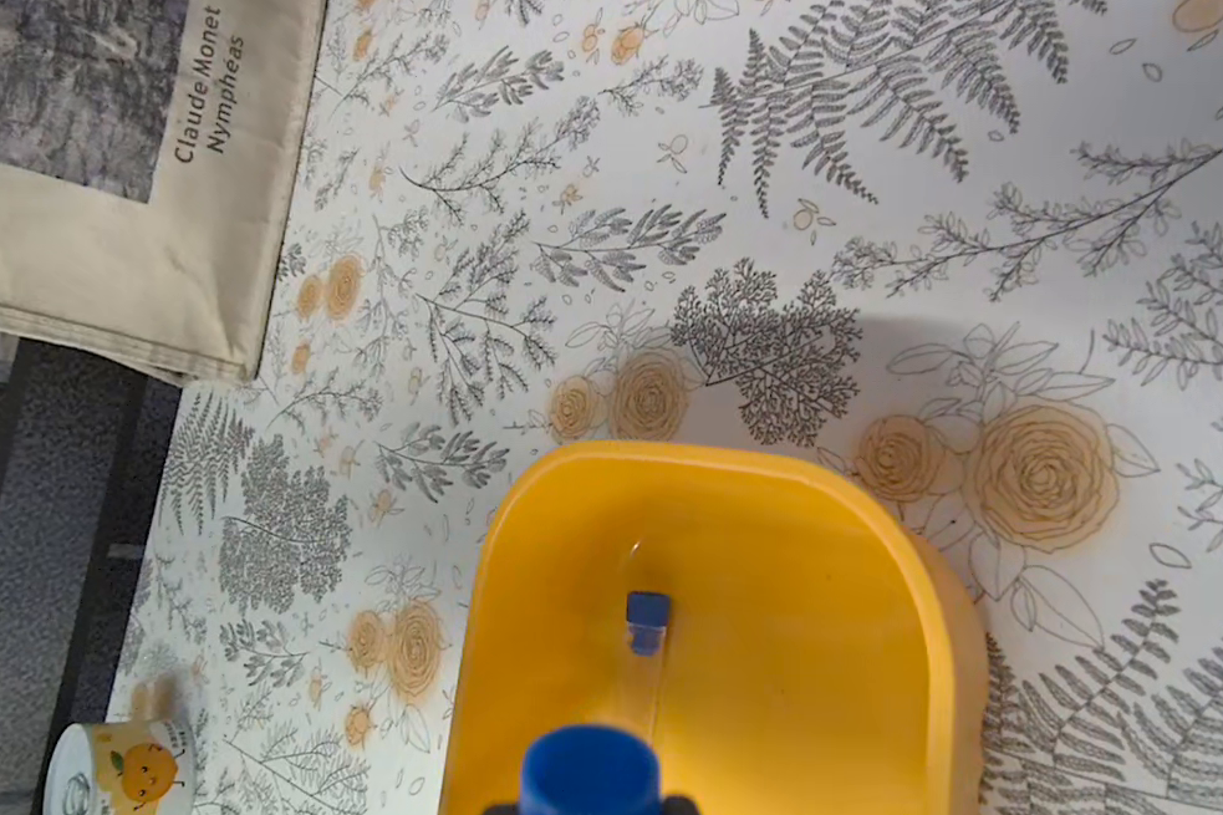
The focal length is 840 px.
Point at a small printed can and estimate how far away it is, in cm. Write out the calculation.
Location: (121, 778)
Edge pixels: (44, 798), (192, 787)
Apparent size = sqrt((192 - 44)^2 + (798 - 787)^2) = 148 px
True size ≈ 8.8 cm
Depth = focal length * true size / apparent size = 840 * 8.8 / 148 = 49.9 cm
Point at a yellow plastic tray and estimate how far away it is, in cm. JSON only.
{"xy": [826, 658], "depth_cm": 26.8}
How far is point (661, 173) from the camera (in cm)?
36.0
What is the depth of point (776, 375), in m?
0.305
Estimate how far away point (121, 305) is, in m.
0.550
